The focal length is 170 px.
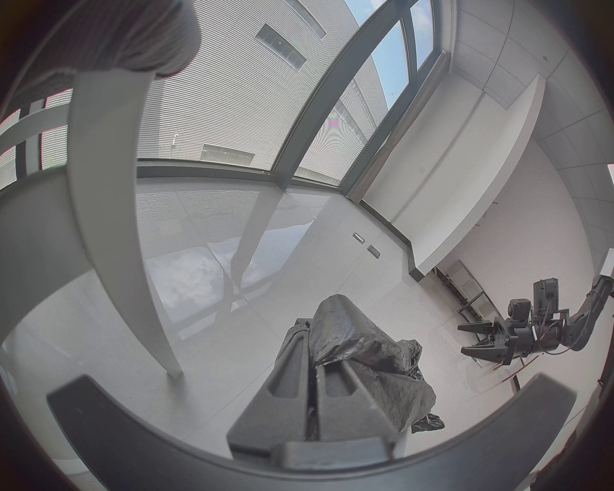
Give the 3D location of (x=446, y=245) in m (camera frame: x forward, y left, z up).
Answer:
(1.204, -1.239, 0.004)

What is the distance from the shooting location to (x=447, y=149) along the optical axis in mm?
1741

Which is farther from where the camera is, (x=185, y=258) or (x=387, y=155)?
(x=387, y=155)

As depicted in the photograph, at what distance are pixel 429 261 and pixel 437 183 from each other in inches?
59.30

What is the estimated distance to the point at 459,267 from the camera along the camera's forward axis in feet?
6.186

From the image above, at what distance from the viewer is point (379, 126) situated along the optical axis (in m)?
1.915

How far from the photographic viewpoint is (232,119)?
0.710m

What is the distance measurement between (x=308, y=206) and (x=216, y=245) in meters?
0.869

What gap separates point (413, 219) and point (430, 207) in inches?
12.80

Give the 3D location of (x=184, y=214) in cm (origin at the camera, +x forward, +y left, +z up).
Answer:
(52.3, 45.7, 11.7)

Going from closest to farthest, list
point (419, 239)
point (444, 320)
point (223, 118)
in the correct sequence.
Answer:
point (223, 118)
point (444, 320)
point (419, 239)

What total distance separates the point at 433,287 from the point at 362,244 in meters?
1.185

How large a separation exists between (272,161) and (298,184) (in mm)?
378

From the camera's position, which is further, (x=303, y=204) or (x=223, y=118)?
(x=303, y=204)

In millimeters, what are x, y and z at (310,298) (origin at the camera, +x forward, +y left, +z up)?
(581, -14, -189)

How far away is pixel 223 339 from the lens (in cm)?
33.2

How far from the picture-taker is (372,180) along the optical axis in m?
2.294

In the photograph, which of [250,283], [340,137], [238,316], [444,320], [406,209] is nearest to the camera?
[238,316]

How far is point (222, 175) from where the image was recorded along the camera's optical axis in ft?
2.752

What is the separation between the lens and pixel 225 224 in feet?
2.021

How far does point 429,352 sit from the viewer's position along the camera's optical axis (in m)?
0.679

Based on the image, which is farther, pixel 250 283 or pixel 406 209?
pixel 406 209

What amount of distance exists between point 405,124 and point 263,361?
2.830m
